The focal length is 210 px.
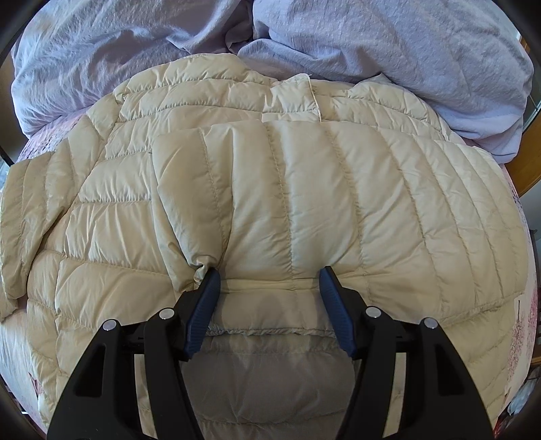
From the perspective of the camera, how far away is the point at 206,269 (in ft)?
0.354

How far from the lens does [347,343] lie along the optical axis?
0.220 feet

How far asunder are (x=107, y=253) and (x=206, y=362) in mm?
98

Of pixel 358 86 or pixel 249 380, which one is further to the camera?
pixel 358 86

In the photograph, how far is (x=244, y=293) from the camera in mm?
116

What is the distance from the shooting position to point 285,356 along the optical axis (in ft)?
0.325

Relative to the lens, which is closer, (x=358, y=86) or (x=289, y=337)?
(x=289, y=337)

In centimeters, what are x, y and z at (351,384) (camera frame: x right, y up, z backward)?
(4.8, -9.7, -8.8)

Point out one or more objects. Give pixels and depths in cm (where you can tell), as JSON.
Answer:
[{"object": "cream quilted jacket", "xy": [270, 189], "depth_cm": 12.6}, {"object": "lilac duvet", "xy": [389, 50]}]

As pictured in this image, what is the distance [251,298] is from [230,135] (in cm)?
10.5

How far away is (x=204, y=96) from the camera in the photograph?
180 mm

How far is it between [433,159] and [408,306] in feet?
0.598

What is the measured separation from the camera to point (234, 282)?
0.119 meters

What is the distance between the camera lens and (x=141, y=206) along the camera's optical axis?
0.431 ft

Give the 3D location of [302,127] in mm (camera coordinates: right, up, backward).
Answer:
(26, 72, -149)

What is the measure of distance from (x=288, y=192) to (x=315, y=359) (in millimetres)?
103

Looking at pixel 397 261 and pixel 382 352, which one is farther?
pixel 397 261

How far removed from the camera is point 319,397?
3.34 inches
